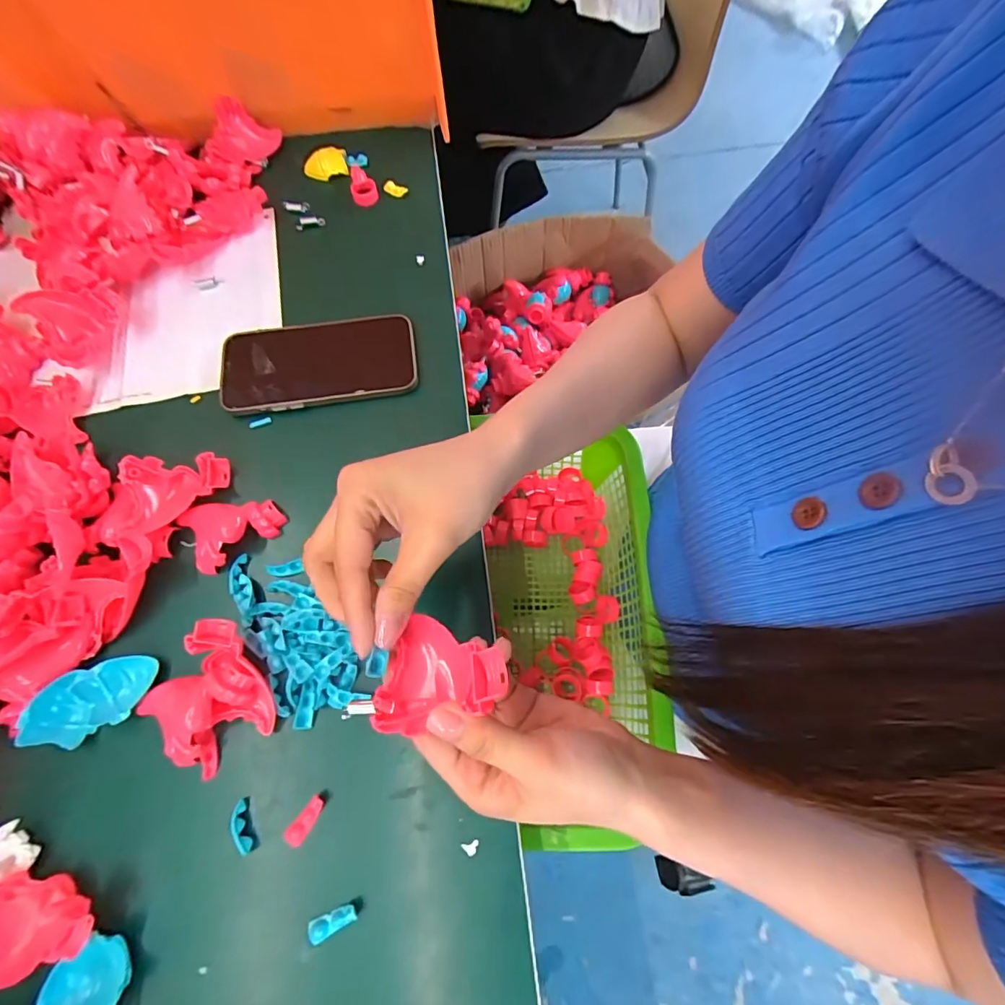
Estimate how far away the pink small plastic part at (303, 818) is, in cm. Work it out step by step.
Endpoints: (325, 795), (287, 844)
Physical span: about 3.7 cm
Span in the image = sqrt((325 - 287)^2 + (844 - 795)^2) = 62 px
Focal length: about 470 px
Distance from the camera = focal length * physical span / span in the image = 470 * 3.7 / 62 = 28.0 cm
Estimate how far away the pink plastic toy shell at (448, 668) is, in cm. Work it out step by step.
Endpoints: (374, 692), (508, 692)
Physical span: about 6.3 cm
Span in the image = 508 - 374 = 134 px
Distance from the camera = focal length * physical span / span in the image = 470 * 6.3 / 134 = 22.1 cm
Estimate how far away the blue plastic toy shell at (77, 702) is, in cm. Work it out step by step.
Endpoints: (14, 744), (159, 662)
Physical span: about 10.6 cm
Span in the image = sqrt((159 - 14)^2 + (744 - 662)^2) = 167 px
Distance from the camera = focal length * physical span / span in the image = 470 * 10.6 / 167 = 29.8 cm
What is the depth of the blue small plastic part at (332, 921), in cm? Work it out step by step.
Endpoints: (307, 938), (355, 906)
Physical span: about 3.3 cm
Span in the image = sqrt((355 - 307)^2 + (938 - 906)^2) = 58 px
Distance from the camera = focal length * physical span / span in the image = 470 * 3.3 / 58 = 26.7 cm
